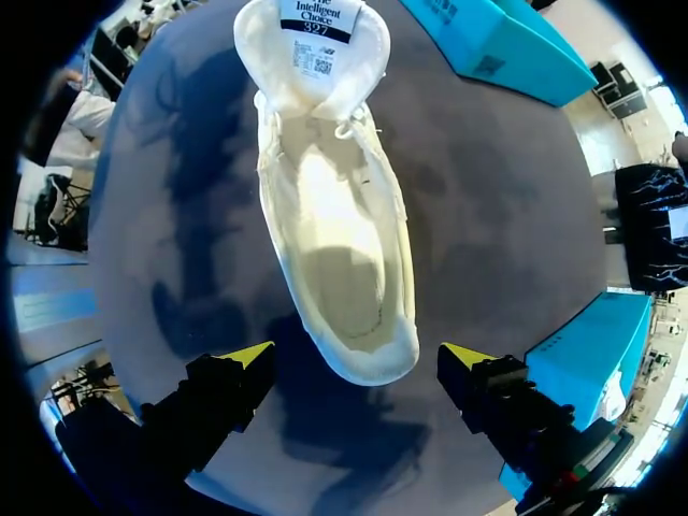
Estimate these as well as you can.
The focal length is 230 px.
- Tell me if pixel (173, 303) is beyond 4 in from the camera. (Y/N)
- Y
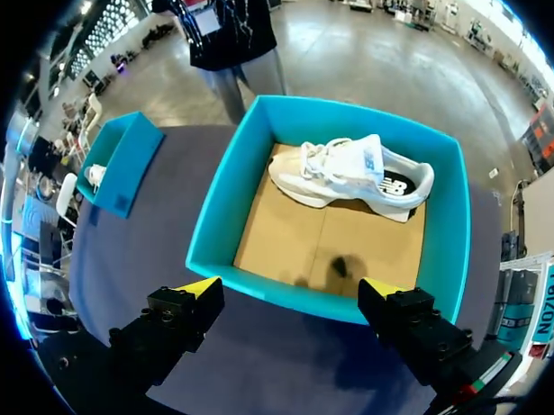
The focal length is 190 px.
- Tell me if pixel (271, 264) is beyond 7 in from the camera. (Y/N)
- Y
